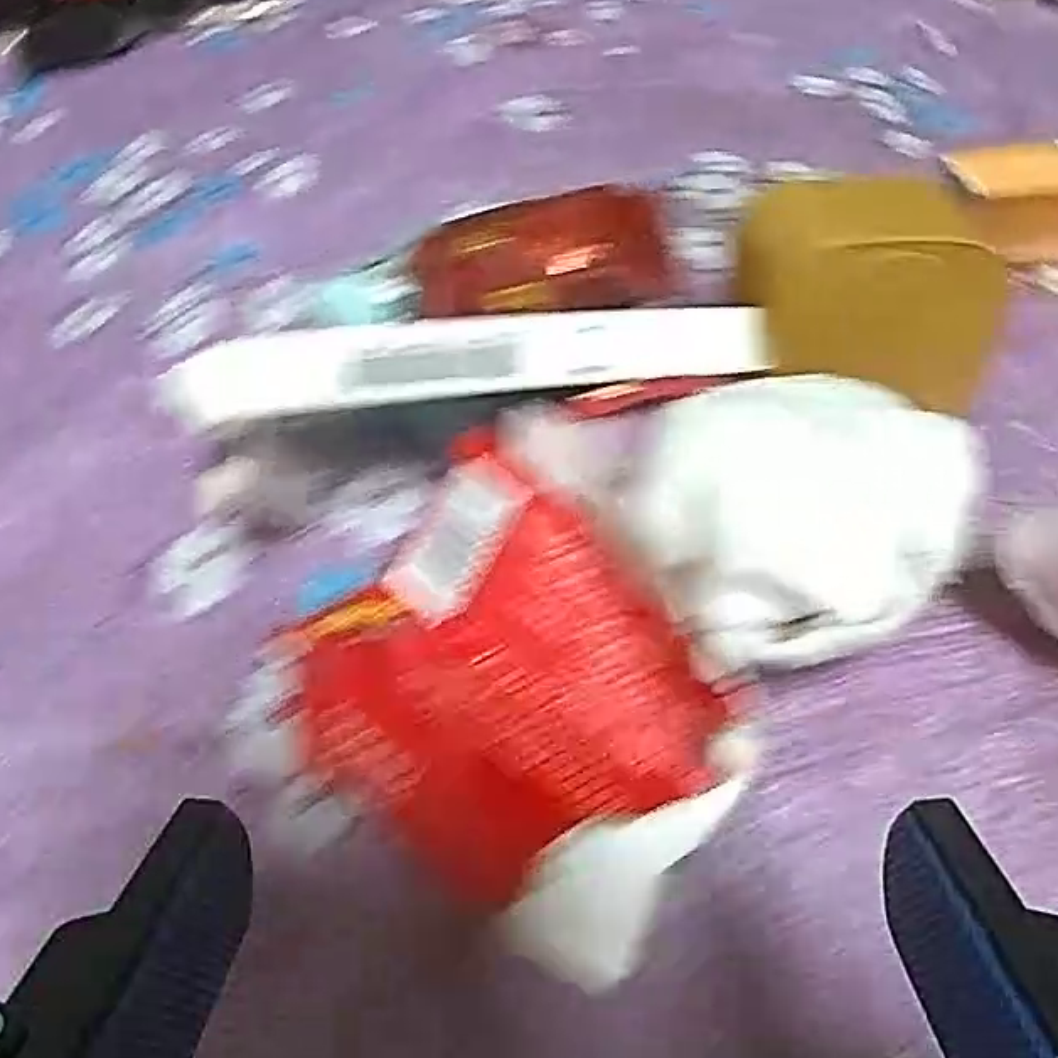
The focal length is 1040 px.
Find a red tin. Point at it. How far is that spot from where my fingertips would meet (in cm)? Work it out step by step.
Where the fingertips would meet: pixel (567, 810), depth ≈ 13.1 cm
Red tin: pixel (545, 255), depth ≈ 23.9 cm
Ahead = object depth − fingertip depth = 23.9 − 13.1 = 10.8 cm
Right of the fingertips ≈ -0.5 cm
Down from the fingertips ≈ -10.2 cm
Straight-line distance = √(ahead² + right² + down²) = √(10.8² + (-0.5)² + (-10.2)²) = 14.9 cm
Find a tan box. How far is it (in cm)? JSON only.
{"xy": [873, 305], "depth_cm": 22.1}
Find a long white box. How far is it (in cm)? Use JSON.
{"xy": [477, 373], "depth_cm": 19.5}
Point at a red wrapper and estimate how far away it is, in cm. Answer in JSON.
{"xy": [511, 667], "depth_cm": 17.1}
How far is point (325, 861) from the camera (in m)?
0.18
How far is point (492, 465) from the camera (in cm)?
20.1
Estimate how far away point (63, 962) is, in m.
0.08
